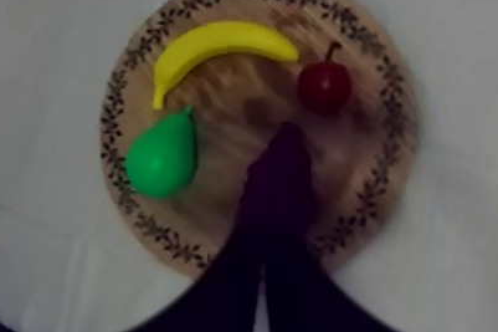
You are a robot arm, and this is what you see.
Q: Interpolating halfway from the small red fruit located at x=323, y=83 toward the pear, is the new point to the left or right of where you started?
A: left
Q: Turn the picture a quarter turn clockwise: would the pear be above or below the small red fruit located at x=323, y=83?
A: above
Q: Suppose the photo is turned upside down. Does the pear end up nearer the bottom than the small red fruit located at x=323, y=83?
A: no
